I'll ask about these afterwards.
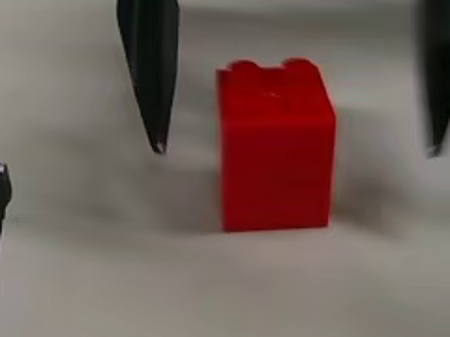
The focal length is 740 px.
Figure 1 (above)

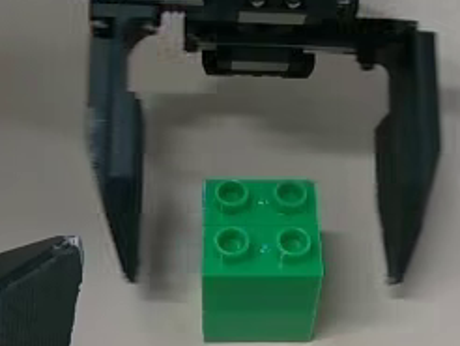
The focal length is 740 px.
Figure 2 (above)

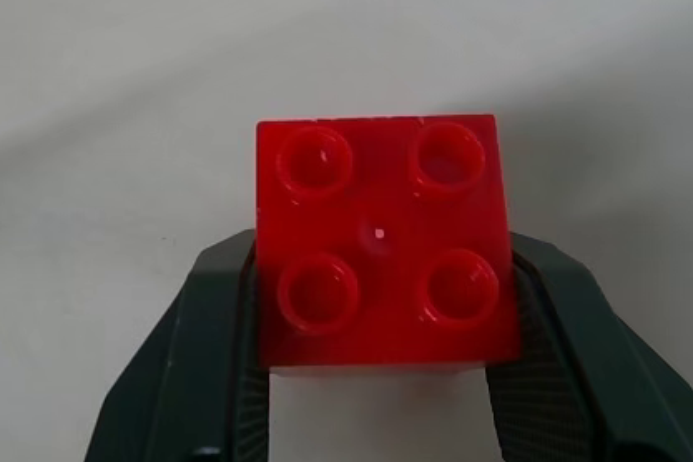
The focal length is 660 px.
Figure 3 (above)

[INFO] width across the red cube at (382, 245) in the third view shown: 3.0 cm
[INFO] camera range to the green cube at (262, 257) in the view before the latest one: 18.6 cm
